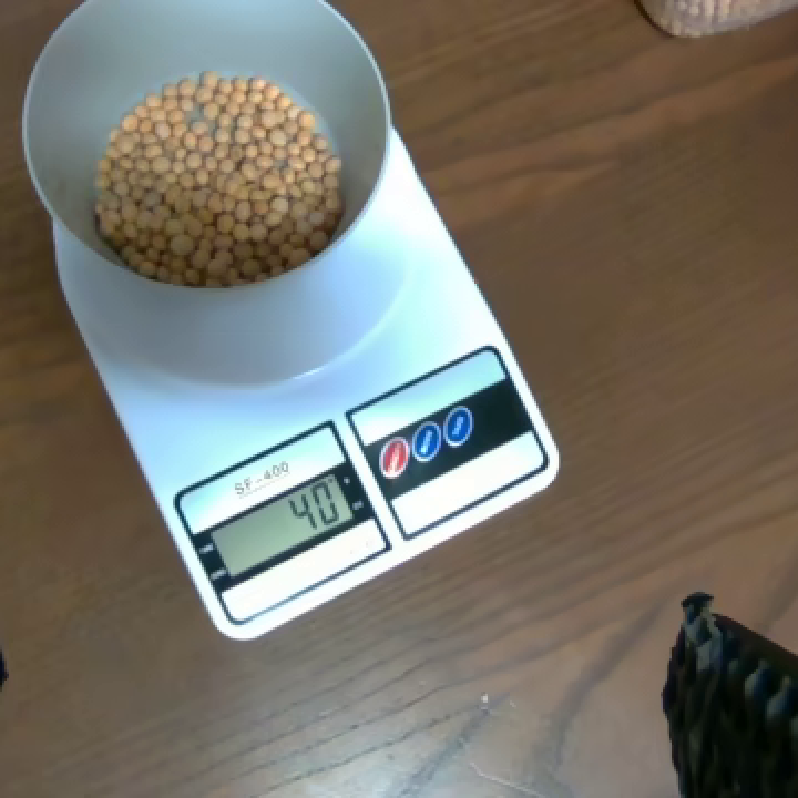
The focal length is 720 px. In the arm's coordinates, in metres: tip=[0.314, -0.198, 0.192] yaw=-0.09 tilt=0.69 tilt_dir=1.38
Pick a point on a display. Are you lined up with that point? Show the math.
Display: pixel (295, 508)
Where the gripper would land if lowered vertically: (291, 598)
Error right in the image ≈ 0.001 m
Error up in the image ≈ 0.033 m
Image right, in the arm's axes = (cos(yaw), sin(yaw)) = (cos(-0.09), sin(-0.09)) = (0.996, -0.090)
Image up, in the arm's axes = (-sin(yaw), cos(yaw)) = (0.090, 0.996)
Move = error right · image right + error up · image up = 0.001 · (0.996, -0.090) + 0.033 · (0.090, 0.996) = (0.004, 0.033) m
Target = tip + move = (0.314, -0.198) + (0.004, 0.033) = (0.318, -0.165) m
Length of the move = √(0.004² + 0.033²) = 0.033 m
Lined up (within 0.02 m)? 0.033 ≥ 0.02, so no
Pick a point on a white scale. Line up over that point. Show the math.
White scale: pixel (486, 499)
Where the gripper would land if lowered vertically: (291, 598)
Error right in the image ≈ 0.077 m
Error up in the image ≈ 0.038 m
Image right, in the arm's axes = (cos(yaw), sin(yaw)) = (cos(-0.09), sin(-0.09)) = (0.996, -0.090)
Image up, in the arm's axes = (-sin(yaw), cos(yaw)) = (0.090, 0.996)
Move = error right · image right + error up · image up = 0.077 · (0.996, -0.090) + 0.038 · (0.090, 0.996) = (0.080, 0.031) m
Target = tip + move = (0.314, -0.198) + (0.080, 0.031) = (0.394, -0.167) m
Length of the move = √(0.080² + 0.031²) = 0.086 m
Lined up before the move (within 0.02 m)? 0.086 ≥ 0.02, so no
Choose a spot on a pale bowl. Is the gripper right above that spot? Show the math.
Pale bowl: pixel (287, 311)
Where the gripper would land if lowered vertically: (291, 598)
Error right in the image ≈ -0.005 m
Error up in the image ≈ 0.104 m
Image right, in the arm's axes = (cos(yaw), sin(yaw)) = (cos(-0.09), sin(-0.09)) = (0.996, -0.090)
Image up, in the arm's axes = (-sin(yaw), cos(yaw)) = (0.090, 0.996)
Move = error right · image right + error up · image up = -0.005 · (0.996, -0.090) + 0.104 · (0.090, 0.996) = (0.004, 0.104) m
Target = tip + move = (0.314, -0.198) + (0.004, 0.104) = (0.318, -0.094) m
Length of the move = √(0.004² + 0.104²) = 0.104 m
Lined up (within 0.02 m)? 0.104 ≥ 0.02, so no
